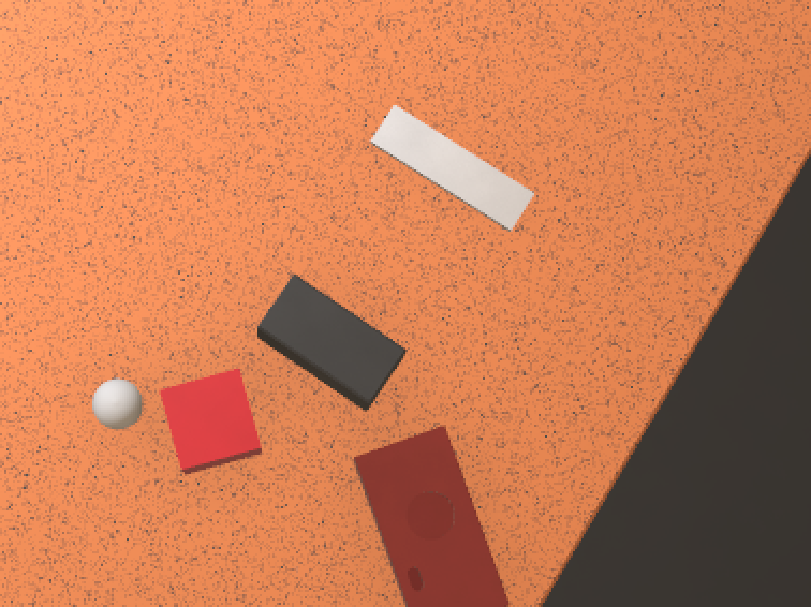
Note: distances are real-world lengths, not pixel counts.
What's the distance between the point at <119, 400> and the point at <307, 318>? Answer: approximately 10.8 centimetres
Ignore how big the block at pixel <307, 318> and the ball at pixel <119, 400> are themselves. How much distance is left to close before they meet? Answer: approximately 6.9 centimetres
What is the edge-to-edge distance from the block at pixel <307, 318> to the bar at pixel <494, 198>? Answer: approximately 8.9 centimetres
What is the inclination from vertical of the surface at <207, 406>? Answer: approximately 90°
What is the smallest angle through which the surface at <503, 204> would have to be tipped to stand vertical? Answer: approximately 90°
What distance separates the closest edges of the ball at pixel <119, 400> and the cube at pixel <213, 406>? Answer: approximately 1.1 centimetres
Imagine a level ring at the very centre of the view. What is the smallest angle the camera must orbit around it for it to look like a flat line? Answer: approximately 80°
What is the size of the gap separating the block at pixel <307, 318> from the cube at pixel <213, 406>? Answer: approximately 2.3 centimetres
